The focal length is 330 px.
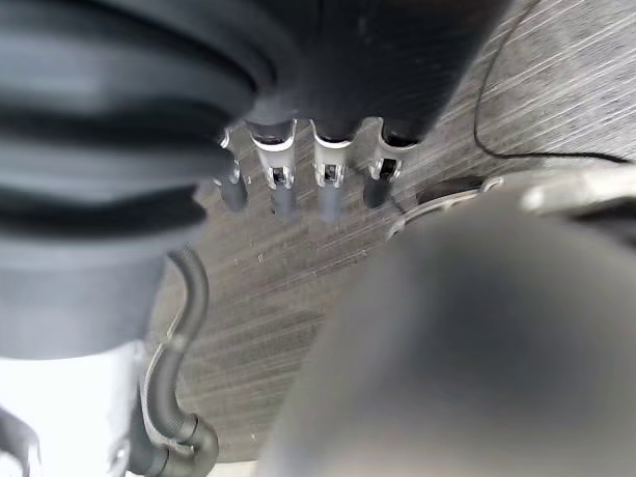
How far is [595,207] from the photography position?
0.17m

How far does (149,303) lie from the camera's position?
0.219ft

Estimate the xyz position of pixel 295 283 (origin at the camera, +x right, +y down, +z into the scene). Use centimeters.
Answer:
(-5.5, 10.8, 76.0)

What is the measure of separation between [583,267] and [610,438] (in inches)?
2.20

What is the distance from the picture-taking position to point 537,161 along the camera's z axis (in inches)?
21.97

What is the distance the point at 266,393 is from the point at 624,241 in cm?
89.5

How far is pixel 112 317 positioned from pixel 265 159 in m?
0.11

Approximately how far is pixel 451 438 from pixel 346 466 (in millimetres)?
28

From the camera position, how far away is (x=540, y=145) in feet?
1.81

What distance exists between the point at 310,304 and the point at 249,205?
0.27 meters

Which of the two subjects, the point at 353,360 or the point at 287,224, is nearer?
the point at 353,360

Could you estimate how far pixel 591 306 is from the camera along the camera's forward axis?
0.290ft

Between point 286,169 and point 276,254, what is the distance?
0.60m

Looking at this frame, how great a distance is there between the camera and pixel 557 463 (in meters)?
0.06

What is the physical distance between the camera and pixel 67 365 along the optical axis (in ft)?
0.19

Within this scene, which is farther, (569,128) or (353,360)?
(569,128)

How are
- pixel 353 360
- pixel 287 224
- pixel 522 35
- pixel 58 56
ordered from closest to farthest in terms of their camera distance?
1. pixel 58 56
2. pixel 353 360
3. pixel 522 35
4. pixel 287 224

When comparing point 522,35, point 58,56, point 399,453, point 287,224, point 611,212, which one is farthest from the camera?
point 287,224

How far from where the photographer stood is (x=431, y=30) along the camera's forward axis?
0.07 meters

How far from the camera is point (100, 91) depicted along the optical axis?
44 millimetres

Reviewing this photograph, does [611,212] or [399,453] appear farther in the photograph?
[611,212]

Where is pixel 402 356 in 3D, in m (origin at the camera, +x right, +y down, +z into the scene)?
(0.024, 0.035, 0.095)

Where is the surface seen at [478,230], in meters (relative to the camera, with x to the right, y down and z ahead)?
(0.061, -0.003, 0.128)
